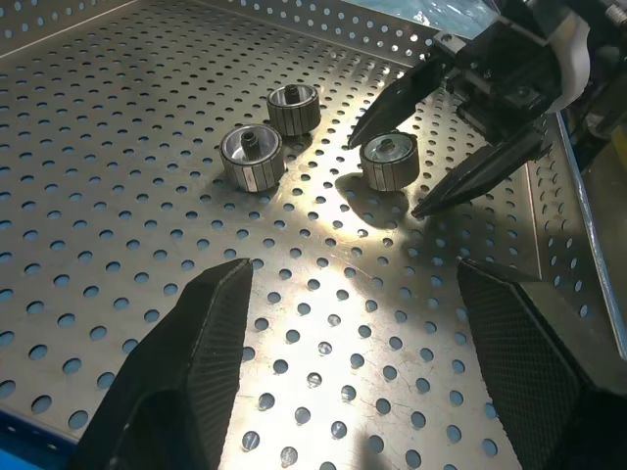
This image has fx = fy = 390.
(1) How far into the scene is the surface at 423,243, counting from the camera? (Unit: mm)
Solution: 225 mm
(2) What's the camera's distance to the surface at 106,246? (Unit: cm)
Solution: 19.2 cm
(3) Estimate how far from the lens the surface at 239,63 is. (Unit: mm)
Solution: 337 mm
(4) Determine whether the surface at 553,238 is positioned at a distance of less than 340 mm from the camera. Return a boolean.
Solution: True
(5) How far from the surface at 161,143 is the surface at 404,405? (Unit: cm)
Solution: 21.2 cm
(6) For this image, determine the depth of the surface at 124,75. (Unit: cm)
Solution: 30.0 cm
